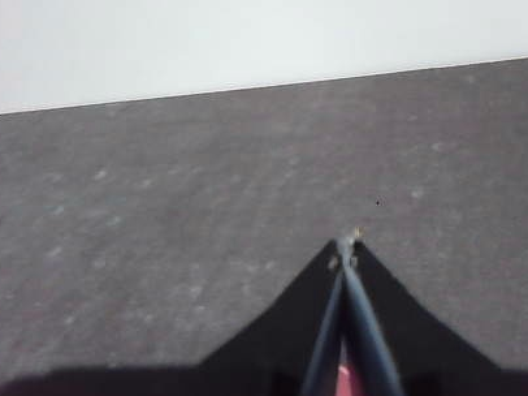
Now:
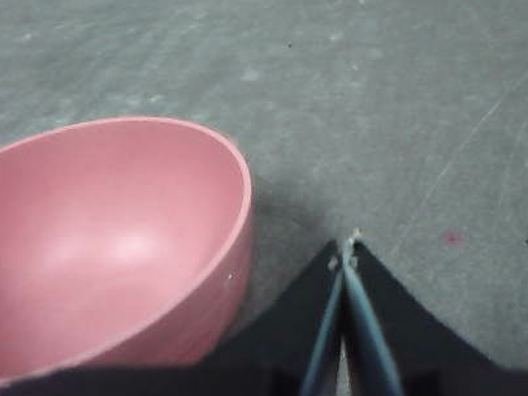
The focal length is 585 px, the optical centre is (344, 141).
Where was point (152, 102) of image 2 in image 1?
[268, 269]
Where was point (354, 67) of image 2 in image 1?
[438, 233]
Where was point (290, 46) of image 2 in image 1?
[378, 204]
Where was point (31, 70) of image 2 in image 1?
[158, 226]
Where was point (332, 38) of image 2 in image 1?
[414, 195]
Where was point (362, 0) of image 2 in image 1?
[436, 146]
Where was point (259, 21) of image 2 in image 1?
[346, 170]
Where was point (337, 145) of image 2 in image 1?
hidden
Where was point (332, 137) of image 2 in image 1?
hidden
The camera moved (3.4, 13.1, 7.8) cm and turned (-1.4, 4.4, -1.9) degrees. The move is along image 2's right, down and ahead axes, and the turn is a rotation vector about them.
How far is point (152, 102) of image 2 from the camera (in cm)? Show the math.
In image 1: (268, 269)
Lens distortion: small
With the camera's turn undone = (268, 269) rotated by (1.4, -4.4, 1.9) degrees = (218, 252)
Parallax in y = 252 − 102 = 150 px
Pixels from centre = 252 − 141 = 111 px
Depth = (focal length × move down − pixels from centre × move ahead) / parallax = (585 × 13.1 − 111 × 7.8) / 150 = (7663.5 − 865.8) / 150 = 6797.7 / 150 = 45.3 cm
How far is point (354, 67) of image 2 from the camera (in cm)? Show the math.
In image 1: (438, 233)
Lens distortion: small
With the camera's turn undone = (438, 233) rotated by (1.4, -4.4, 1.9) degrees = (389, 220)
Parallax in y = 220 − 67 = 153 px
Pixels from centre = 220 − 141 = 79 px
Depth = (focal length × move down − pixels from centre × move ahead) / parallax = (585 × 13.1 − 79 × 7.8) / 153 = (7663.5 − 616.2) / 153 = 7047.3 / 153 = 46.1 cm
